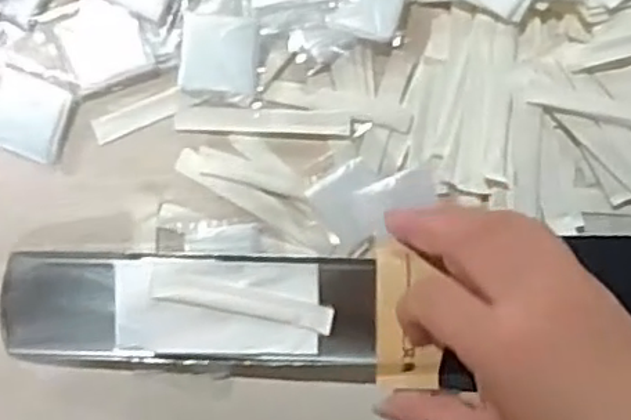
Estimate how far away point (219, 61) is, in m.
0.396
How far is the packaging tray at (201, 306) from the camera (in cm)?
39.1
